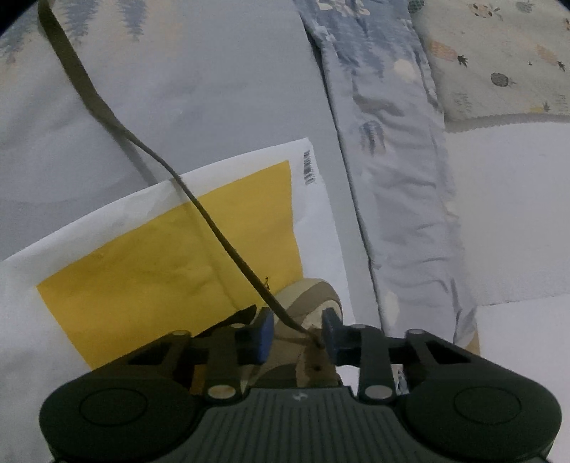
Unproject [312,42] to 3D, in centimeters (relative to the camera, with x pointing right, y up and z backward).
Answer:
(2.2, 35.8, -35.4)

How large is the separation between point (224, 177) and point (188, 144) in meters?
0.03

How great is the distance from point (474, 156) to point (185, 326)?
4.224 ft

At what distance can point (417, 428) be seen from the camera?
43 millimetres

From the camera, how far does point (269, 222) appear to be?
7.82 inches

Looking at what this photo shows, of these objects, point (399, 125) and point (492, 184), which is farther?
point (492, 184)

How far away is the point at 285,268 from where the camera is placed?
0.23m

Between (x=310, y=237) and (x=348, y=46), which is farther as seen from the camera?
(x=348, y=46)

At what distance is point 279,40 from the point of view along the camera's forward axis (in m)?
0.26

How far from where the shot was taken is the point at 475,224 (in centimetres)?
111.8

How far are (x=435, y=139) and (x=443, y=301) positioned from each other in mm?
584

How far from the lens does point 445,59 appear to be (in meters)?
0.77

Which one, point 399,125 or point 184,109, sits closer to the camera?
point 184,109

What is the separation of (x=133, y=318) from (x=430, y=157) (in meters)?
0.83

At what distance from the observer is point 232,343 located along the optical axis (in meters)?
0.09

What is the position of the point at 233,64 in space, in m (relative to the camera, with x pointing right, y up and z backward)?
(-0.055, 0.156, -0.180)

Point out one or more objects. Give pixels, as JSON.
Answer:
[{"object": "flat olive lace", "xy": [239, 259]}]

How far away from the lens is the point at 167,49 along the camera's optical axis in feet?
0.39
